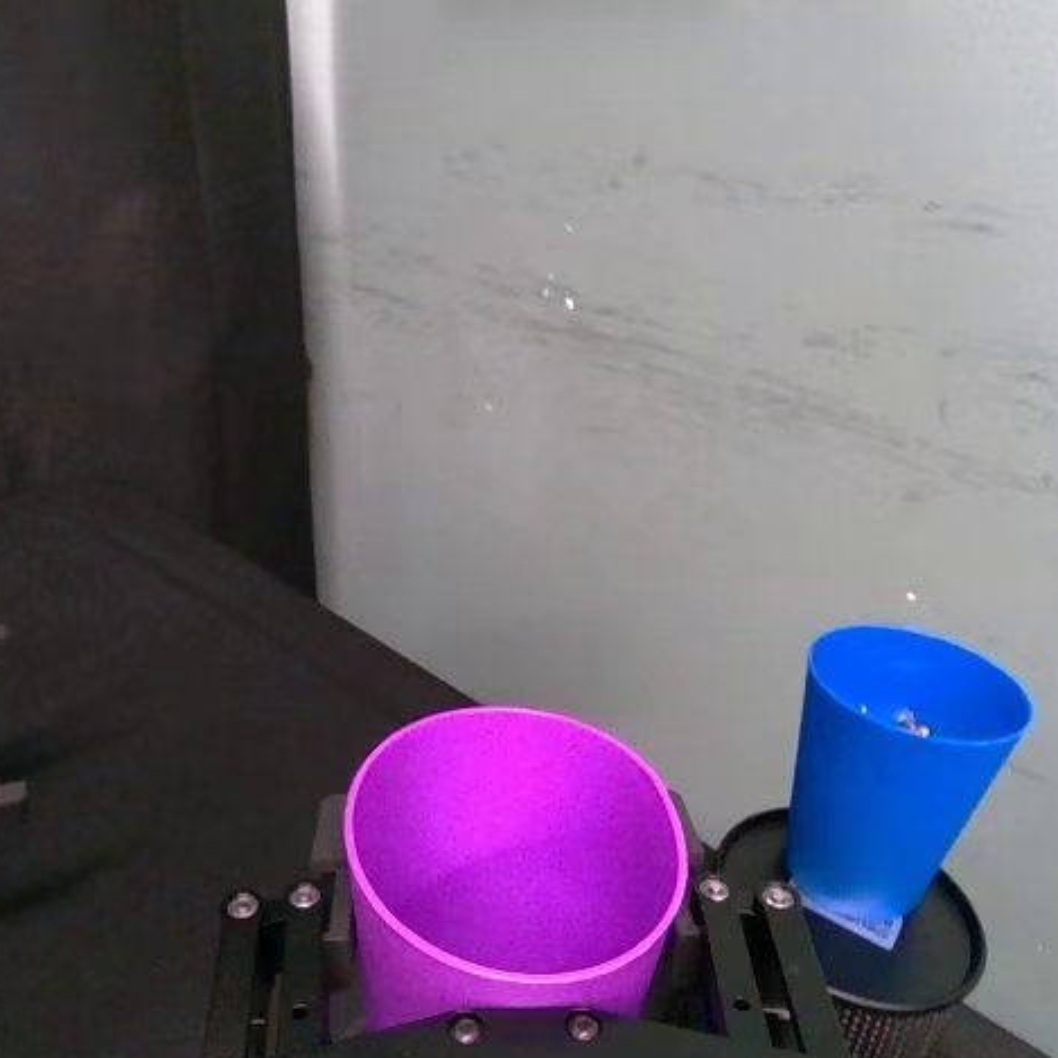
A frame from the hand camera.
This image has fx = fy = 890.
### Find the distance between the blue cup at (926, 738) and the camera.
24cm

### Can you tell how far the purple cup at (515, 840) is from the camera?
17cm

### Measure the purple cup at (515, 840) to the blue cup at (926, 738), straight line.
14cm

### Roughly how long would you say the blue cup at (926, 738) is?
9cm

